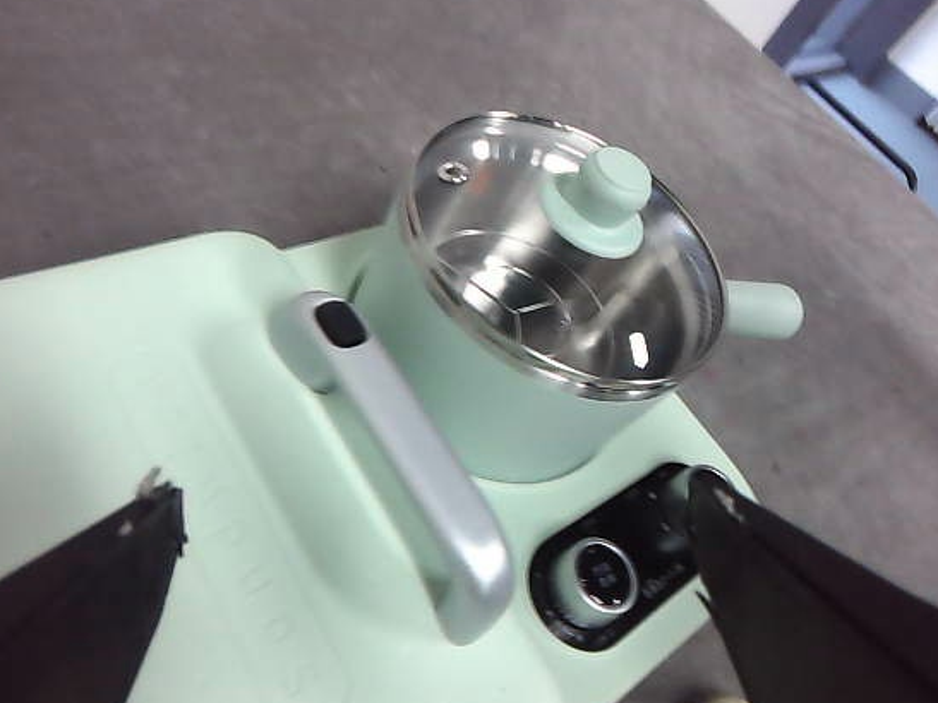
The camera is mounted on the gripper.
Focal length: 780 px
Does the lid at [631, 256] appear on the left or right relative to the tool tip?

right

I need the distance between the fingertips and the knob at [592, 570].

0.230 meters

Along the line the hand is pointing, how far ahead of the fingertips does the lid lie?

0.236 meters

